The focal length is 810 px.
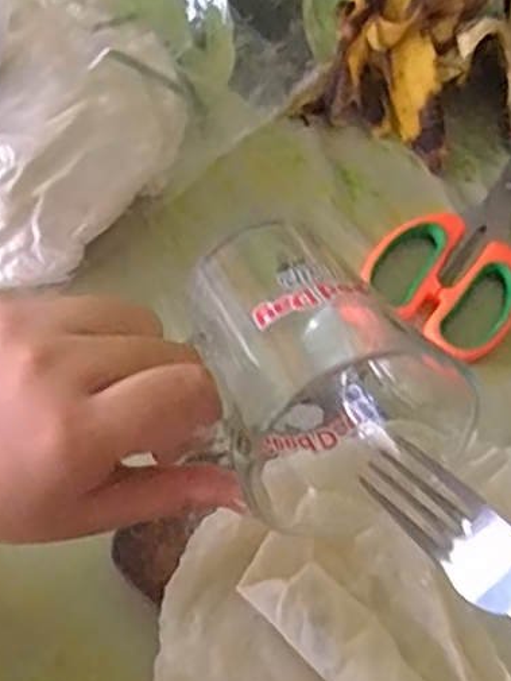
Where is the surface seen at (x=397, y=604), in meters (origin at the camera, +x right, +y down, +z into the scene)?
(0.059, 0.111, 0.330)

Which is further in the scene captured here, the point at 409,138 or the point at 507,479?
the point at 409,138

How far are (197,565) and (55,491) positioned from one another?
4.16 inches

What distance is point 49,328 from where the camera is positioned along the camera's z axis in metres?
0.243

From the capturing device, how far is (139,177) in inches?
15.84

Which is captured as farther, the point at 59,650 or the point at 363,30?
the point at 363,30

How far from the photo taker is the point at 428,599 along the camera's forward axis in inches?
12.85

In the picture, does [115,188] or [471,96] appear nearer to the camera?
[115,188]

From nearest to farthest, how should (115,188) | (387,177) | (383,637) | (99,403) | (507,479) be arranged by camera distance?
(99,403)
(383,637)
(507,479)
(115,188)
(387,177)

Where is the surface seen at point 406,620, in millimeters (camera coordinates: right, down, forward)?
(63, 117, 328)

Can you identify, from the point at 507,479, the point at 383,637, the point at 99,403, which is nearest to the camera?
the point at 99,403

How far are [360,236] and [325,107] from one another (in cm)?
8.2

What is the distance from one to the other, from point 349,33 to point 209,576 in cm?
29.6

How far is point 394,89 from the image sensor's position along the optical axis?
0.461 m

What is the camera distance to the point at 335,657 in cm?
30.5

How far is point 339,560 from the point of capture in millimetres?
340

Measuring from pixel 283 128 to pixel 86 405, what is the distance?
27.3 centimetres

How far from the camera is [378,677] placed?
0.302 metres

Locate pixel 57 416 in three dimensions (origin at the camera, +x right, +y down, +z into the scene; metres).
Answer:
(-0.058, 0.022, 0.231)

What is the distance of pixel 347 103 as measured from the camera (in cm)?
46.2

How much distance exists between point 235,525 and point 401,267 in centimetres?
16.4

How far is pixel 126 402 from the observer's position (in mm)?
231
